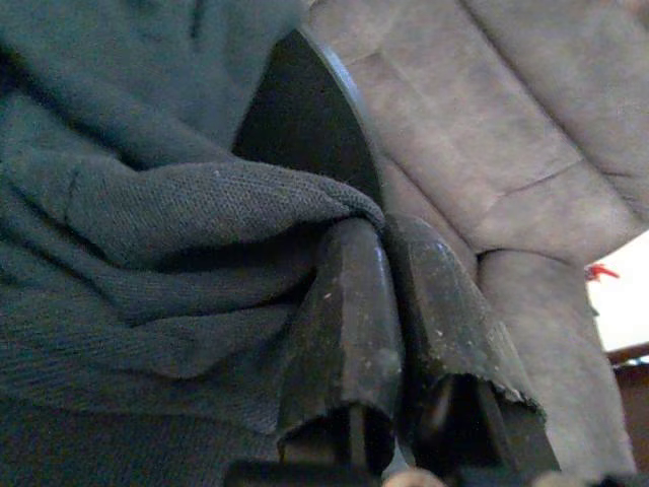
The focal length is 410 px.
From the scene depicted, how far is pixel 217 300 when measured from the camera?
0.088 m

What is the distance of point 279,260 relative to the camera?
0.092 m

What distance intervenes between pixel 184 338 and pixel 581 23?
0.998 m

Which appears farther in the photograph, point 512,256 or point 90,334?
point 512,256

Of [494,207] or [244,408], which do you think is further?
[494,207]

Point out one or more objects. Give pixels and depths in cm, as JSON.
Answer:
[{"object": "dark cloth", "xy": [153, 203], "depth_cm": 8.1}]

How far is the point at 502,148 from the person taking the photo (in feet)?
2.907

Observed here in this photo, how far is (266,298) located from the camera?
0.092 meters

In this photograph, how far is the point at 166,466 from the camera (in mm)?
84

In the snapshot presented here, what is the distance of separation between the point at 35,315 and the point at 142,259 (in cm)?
2.2

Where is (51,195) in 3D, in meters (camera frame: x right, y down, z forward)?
(-0.058, -0.009, 0.087)

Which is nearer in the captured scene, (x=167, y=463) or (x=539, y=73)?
(x=167, y=463)

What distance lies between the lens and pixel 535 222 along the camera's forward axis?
0.943m

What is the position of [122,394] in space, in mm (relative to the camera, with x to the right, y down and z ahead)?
(-38, 29, 78)

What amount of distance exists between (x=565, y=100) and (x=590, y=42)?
0.113 m

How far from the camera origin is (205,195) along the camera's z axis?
80 millimetres

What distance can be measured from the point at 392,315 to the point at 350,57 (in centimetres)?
86.2

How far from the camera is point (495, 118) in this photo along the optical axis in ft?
2.843
